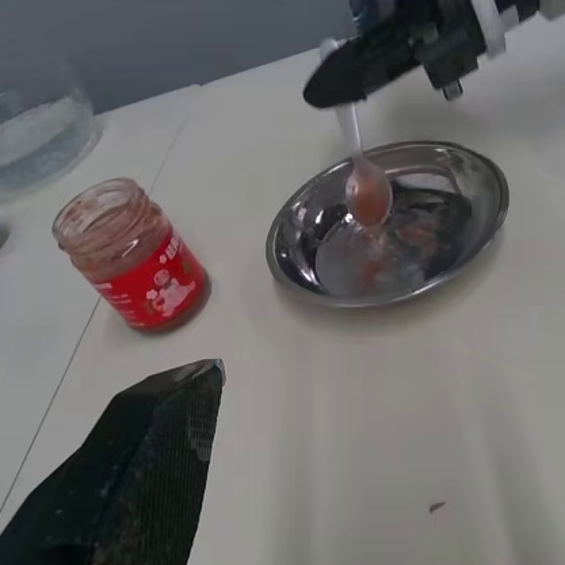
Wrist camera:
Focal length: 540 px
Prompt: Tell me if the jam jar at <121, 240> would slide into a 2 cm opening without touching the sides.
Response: No.

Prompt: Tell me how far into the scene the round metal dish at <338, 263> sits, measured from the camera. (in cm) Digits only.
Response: 32.2

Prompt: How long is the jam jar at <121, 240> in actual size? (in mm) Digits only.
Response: 90

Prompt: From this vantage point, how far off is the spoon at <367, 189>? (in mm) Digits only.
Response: 317

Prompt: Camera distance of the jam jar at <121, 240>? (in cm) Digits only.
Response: 28.4

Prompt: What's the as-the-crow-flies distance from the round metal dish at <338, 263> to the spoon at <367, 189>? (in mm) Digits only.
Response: 48

